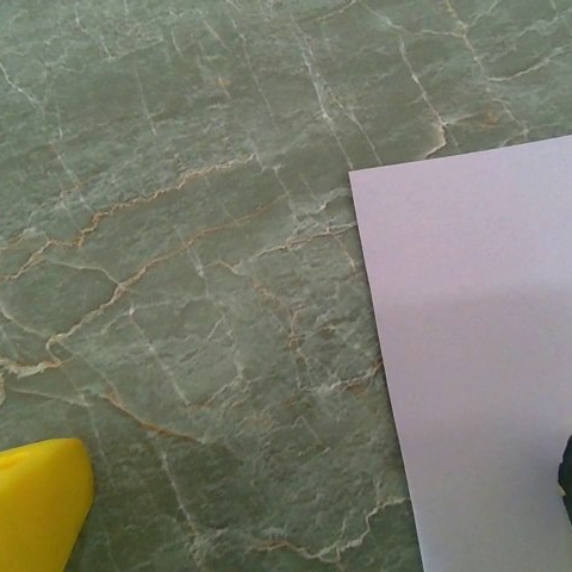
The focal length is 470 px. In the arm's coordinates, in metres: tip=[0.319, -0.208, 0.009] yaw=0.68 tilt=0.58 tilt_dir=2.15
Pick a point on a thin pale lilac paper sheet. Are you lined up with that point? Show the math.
Thin pale lilac paper sheet: pixel (539, 271)
Going straight down, the gripper lands at: (328, 459)
Gap right in the picture: about 0.045 m
Gap up in the picture: about 0.038 m
Picture right, in the arm's axes = (cos(yaw), sin(yaw)) = (cos(0.68), sin(0.68)) = (0.778, 0.629)
Picture up, in the arm's axes = (-sin(yaw), cos(yaw)) = (-0.629, 0.778)
Move = gap right * picture right + gap up * picture up = 0.045 * (0.778, 0.629) + 0.038 * (-0.629, 0.778) = (0.011, 0.058) m
Target = tip + move = (0.319, -0.208) + (0.011, 0.058) = (0.330, -0.150) m
Distance to move = sqrt(0.011^2 + 0.058^2) = 0.059 m
Lined up (within 0.02 m)? 0.059 >= 0.02, so no
